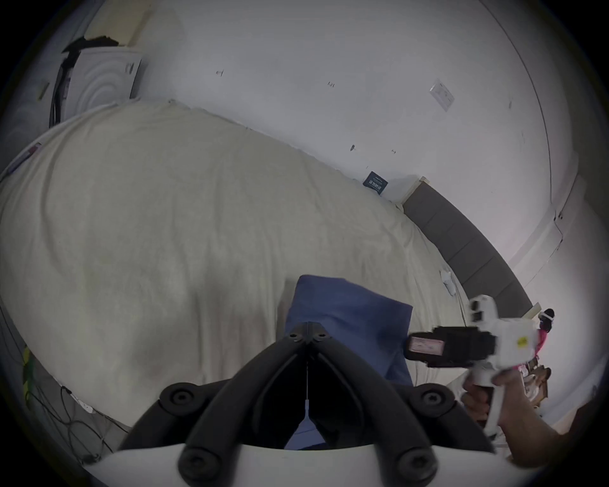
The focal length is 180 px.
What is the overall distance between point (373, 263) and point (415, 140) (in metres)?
1.17

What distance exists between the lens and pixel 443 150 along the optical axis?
3.403ft

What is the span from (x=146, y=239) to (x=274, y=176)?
38.5cm

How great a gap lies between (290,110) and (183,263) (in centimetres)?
108.9

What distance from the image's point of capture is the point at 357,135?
1.01 m

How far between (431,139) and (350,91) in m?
0.72

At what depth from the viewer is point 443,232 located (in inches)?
34.18

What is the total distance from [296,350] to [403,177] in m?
1.49

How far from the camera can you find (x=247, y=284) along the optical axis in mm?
223

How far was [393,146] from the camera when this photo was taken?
3.472 feet

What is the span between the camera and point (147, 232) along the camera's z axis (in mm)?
183

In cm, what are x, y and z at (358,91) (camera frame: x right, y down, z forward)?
(32.9, -93.4, 81.5)

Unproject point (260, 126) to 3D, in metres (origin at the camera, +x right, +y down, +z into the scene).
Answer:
(-0.271, -0.730, 0.942)

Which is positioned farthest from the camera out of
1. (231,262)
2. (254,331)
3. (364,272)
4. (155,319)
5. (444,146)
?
(444,146)

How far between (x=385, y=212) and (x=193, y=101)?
1.35m

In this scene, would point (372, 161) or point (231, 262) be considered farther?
point (372, 161)

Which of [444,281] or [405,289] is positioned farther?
[444,281]

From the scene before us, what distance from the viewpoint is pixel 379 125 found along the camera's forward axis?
0.96 m

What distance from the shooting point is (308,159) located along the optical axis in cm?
88.1

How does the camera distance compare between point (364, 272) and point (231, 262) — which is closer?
point (231, 262)

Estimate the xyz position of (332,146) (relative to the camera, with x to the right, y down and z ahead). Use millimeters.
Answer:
(184, -638, 1066)

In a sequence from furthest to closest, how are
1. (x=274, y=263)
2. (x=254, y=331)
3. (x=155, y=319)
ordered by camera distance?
(x=274, y=263), (x=254, y=331), (x=155, y=319)

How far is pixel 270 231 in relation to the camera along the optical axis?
12.47 inches
